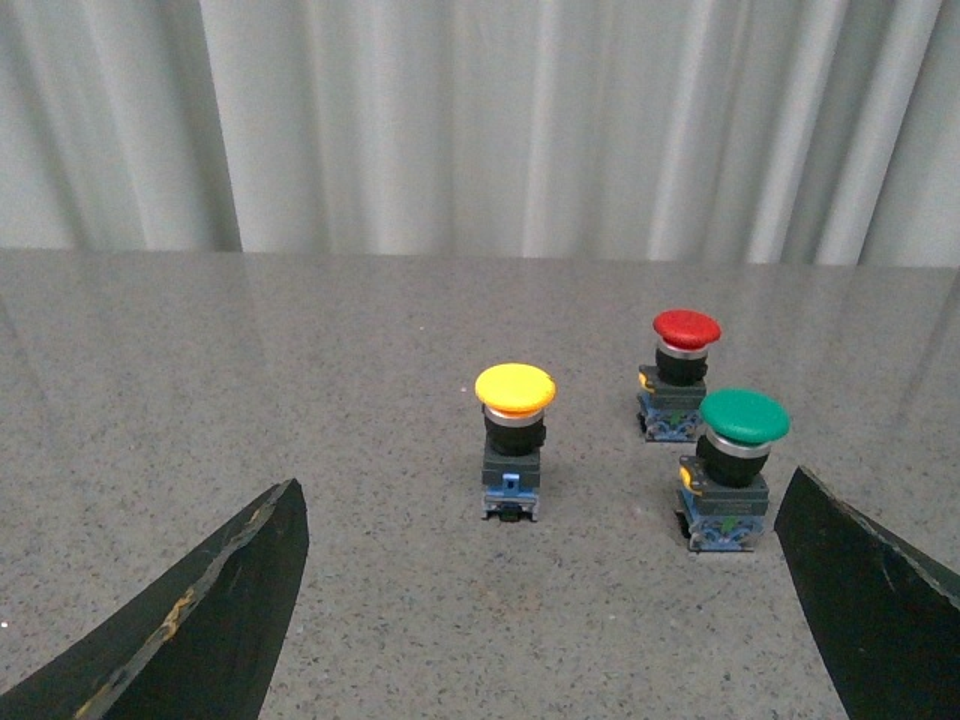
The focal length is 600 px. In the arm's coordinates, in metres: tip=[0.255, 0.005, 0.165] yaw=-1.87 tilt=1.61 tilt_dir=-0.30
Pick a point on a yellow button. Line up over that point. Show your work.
Yellow button: pixel (513, 438)
Where the gripper would land: below the picture
Gap right in the picture ≈ 0.009 m
Gap up in the picture ≈ 0.159 m
Picture right, in the arm's axes = (cos(yaw), sin(yaw)) = (cos(-1.87), sin(-1.87)) = (-0.295, -0.956)
Picture up, in the arm's axes = (-sin(yaw), cos(yaw)) = (0.956, -0.295)
Move = gap right · picture right + gap up · picture up = 0.009 · (-0.295, -0.956) + 0.159 · (0.956, -0.295) = (0.149, -0.056) m
Target = tip + move = (0.255, 0.005) + (0.149, -0.056) = (0.404, -0.051) m
Distance to move = √(0.149² + (-0.056)²) = 0.159 m
Already lined up (within 0.02 m)? 0.159 ≥ 0.02, so no
